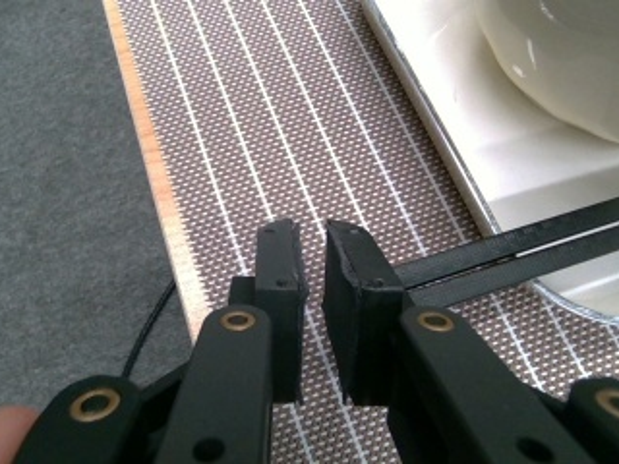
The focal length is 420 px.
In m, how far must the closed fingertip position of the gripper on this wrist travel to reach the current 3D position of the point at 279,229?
0.021

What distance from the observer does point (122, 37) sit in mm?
145

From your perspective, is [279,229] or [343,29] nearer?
[279,229]

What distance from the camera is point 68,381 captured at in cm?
70.4

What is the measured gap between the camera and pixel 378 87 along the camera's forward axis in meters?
0.143

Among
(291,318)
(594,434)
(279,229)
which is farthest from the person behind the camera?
(279,229)

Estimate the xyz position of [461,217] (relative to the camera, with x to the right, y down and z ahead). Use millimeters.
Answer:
(45, -4, 130)

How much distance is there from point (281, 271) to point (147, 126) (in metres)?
0.084

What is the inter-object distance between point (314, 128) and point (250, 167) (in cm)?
2.5

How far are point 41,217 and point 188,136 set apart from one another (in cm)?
82.2

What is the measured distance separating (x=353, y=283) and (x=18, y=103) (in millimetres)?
1059

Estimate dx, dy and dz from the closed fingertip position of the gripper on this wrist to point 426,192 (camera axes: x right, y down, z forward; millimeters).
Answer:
(36, -19, 18)

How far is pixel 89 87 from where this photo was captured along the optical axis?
2.902 ft

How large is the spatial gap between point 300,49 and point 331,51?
1.1 centimetres

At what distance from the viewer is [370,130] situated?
138mm

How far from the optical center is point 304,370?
0.114 meters

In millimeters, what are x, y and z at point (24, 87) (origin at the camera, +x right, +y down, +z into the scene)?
(-636, -322, 876)

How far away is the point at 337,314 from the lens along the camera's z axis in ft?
0.284

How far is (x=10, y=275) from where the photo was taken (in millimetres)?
753

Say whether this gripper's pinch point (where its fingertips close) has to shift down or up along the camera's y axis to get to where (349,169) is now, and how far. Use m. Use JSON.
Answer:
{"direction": "up", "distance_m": 0.027}

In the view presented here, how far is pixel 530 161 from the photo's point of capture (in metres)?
0.137

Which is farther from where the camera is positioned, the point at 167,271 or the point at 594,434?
the point at 167,271

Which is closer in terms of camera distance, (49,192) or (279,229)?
(279,229)

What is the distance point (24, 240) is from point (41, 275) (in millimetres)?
84

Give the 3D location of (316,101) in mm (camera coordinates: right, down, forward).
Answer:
(2, -43, 140)

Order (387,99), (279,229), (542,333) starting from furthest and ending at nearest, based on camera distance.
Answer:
1. (387,99)
2. (542,333)
3. (279,229)

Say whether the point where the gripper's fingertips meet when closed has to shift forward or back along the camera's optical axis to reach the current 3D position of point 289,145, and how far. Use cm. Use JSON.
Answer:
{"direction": "forward", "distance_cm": 2.1}
